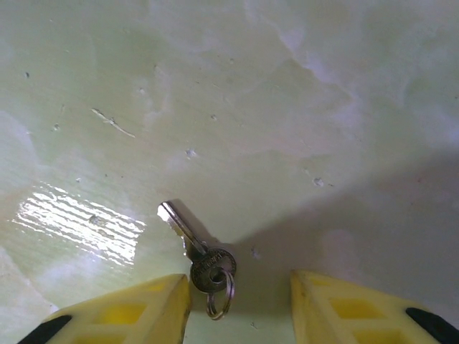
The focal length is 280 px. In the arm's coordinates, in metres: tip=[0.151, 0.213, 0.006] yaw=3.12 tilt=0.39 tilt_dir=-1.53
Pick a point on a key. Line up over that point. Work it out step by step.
Key: at (196, 247)
Going straight down, the gripper lands at: (236, 281)
Offset right in the image ≈ -0.012 m
Offset up in the image ≈ 0.012 m
Image right, in the arm's axes = (cos(yaw), sin(yaw)) = (cos(3.12), sin(3.12)) = (-1.000, 0.022)
Image up, in the arm's axes = (-sin(yaw), cos(yaw)) = (-0.022, -1.000)
Move = offset right · image right + offset up · image up = -0.012 · (-1.000, 0.022) + 0.012 · (-0.022, -1.000) = (0.012, -0.012) m
Target = tip + move = (0.151, 0.213) + (0.012, -0.012) = (0.163, 0.201) m
Length of the move = √(0.012² + (-0.012)²) = 0.017 m
Lined up before the move (within 0.02 m)? 0.017 < 0.02, so yes
